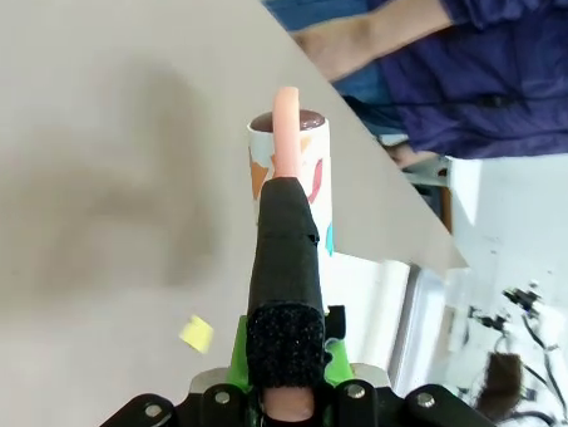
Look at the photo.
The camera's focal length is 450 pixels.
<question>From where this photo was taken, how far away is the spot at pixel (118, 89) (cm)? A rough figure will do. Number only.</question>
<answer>23</answer>
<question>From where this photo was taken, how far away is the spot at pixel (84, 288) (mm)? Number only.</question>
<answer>224</answer>
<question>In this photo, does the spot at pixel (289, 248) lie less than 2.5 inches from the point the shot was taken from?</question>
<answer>No.</answer>
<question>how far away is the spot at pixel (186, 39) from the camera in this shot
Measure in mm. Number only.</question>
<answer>263</answer>
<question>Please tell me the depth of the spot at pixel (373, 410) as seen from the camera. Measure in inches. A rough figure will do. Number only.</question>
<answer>4</answer>
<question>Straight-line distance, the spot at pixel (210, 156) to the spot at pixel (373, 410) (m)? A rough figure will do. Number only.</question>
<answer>0.23</answer>
